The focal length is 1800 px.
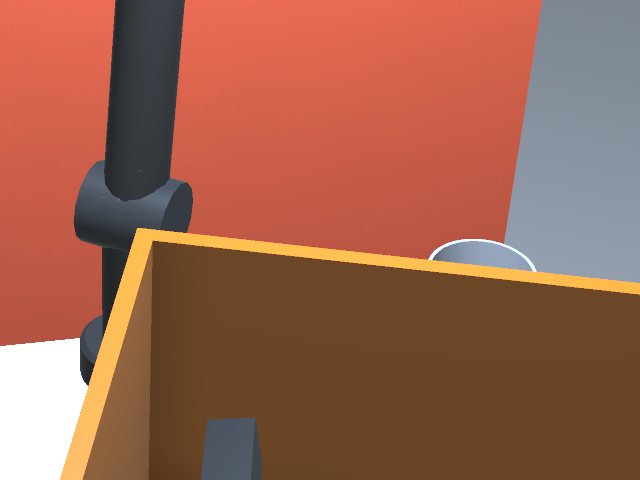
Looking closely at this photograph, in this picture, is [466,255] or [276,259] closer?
[276,259]

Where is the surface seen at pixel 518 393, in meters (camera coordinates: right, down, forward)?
(0.134, 0.104, 1.216)

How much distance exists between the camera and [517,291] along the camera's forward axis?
1.167 metres

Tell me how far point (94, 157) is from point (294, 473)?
46.5 centimetres

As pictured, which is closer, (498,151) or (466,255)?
(466,255)

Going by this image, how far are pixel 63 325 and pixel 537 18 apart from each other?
53.6 cm

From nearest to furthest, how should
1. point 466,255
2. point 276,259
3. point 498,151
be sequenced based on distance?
point 276,259 → point 466,255 → point 498,151

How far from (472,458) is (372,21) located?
1.666 ft

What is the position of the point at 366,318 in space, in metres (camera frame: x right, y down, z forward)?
(0.031, 0.052, 1.192)

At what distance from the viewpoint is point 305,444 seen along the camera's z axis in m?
1.261

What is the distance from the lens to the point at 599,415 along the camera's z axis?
4.005 ft

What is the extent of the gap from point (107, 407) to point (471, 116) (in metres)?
0.741

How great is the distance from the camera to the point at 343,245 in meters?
1.760

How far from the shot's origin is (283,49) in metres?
1.612

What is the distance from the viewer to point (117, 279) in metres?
1.324

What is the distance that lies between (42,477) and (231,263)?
245 mm

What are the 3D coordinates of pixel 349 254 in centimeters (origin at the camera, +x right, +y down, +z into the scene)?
(1.9, 0.9, 117.4)

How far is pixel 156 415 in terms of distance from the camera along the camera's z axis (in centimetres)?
125.8

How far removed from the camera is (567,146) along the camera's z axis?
125.00 inches

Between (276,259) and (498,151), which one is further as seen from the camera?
(498,151)

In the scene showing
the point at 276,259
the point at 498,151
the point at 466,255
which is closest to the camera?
the point at 276,259

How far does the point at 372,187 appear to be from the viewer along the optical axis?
5.668ft

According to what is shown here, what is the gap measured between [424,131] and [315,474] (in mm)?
515
